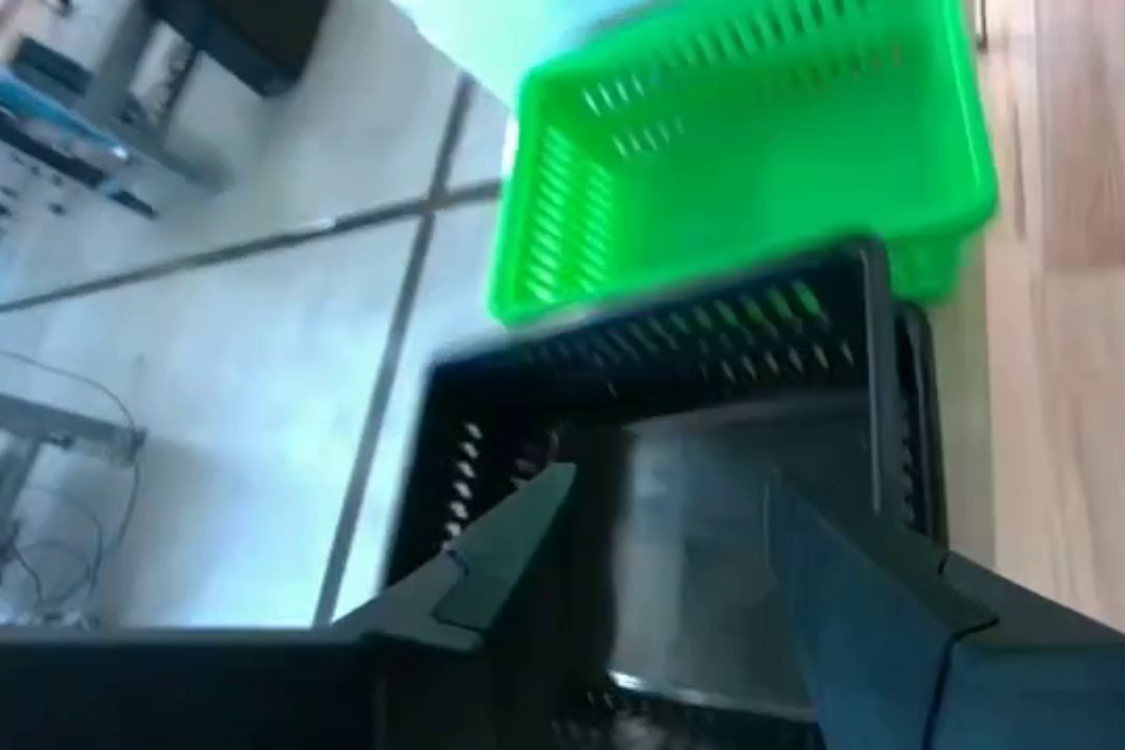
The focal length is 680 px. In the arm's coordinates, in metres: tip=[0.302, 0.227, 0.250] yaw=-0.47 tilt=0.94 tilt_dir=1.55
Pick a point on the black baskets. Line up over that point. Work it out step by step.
Black baskets: pixel (661, 417)
Going straight down, the gripper lands at: (939, 643)
Offset right in the image: about -0.057 m
Offset up in the image: about 0.065 m
Image right, in the arm's axes = (cos(yaw), sin(yaw)) = (cos(-0.47), sin(-0.47)) = (0.892, -0.453)
Image up, in the arm's axes = (-sin(yaw), cos(yaw)) = (0.453, 0.892)
Move = offset right * image right + offset up * image up = -0.057 * (0.892, -0.453) + 0.065 * (0.453, 0.892) = (-0.021, 0.084) m
New position = tip + move = (0.302, 0.227) + (-0.021, 0.084) = (0.281, 0.311) m
Distance to move = sqrt((-0.021)^2 + 0.084^2) = 0.087 m
Lined up already (within 0.02 m)? 0.087 >= 0.02, so no
